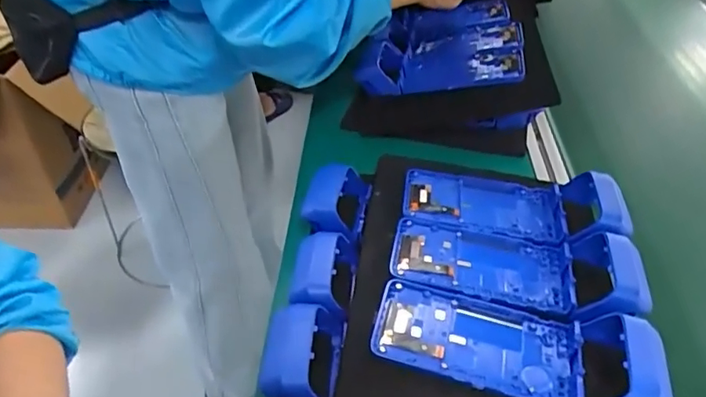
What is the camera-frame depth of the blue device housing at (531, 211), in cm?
56.8
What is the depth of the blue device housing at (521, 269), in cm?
50.9
